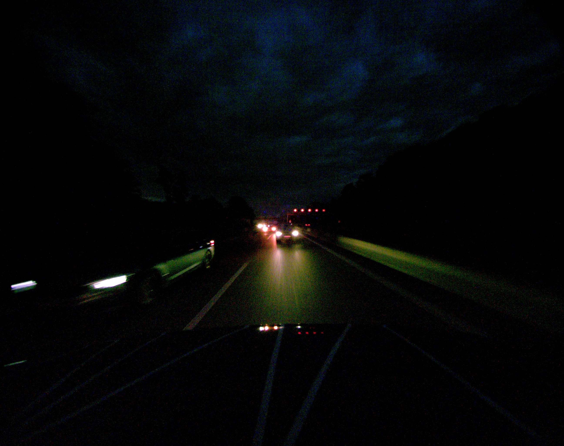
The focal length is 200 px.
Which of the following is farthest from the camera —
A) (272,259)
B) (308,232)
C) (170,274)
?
(308,232)

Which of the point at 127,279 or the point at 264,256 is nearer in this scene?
the point at 127,279

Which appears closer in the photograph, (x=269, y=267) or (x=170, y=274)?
(x=170, y=274)

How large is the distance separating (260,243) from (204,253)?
9895mm

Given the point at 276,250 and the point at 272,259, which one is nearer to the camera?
the point at 272,259

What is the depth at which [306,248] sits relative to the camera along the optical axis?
12.5 metres

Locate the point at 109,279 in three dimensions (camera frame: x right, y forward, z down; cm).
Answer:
(-299, 341, 93)

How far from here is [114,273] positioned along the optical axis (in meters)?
3.60

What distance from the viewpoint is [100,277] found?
11.3 feet

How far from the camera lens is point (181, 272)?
5.02 m

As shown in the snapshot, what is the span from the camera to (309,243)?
49.8 ft

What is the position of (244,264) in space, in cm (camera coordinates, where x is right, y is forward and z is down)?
(-156, 811, 162)

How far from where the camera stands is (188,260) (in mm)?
5380

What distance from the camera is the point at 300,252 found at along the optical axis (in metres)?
11.0

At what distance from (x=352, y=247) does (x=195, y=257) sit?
7.59m

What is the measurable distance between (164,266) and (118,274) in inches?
35.1

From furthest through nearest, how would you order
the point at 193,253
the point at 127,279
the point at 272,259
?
the point at 272,259
the point at 193,253
the point at 127,279

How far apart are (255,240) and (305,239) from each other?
5.03 m

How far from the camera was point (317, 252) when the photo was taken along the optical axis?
10739 mm

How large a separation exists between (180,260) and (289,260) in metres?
4.82

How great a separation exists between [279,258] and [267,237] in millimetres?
13336

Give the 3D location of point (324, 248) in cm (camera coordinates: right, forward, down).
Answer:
(261, 1239, 144)

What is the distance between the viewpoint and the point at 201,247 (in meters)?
6.36
